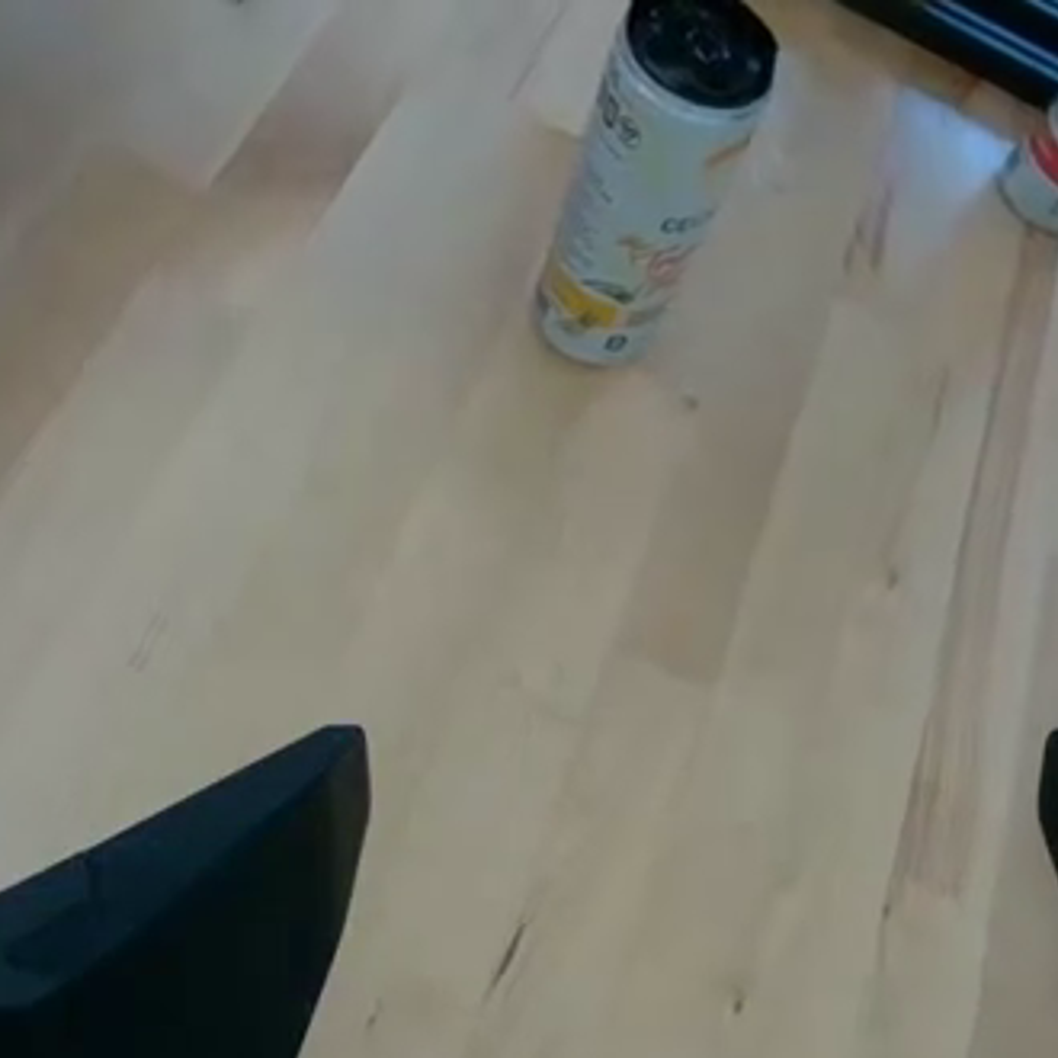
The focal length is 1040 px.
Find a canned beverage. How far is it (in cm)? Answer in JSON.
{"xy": [694, 59], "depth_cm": 33.8}
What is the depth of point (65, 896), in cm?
6.8
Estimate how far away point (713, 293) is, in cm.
50.4
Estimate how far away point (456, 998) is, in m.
0.36
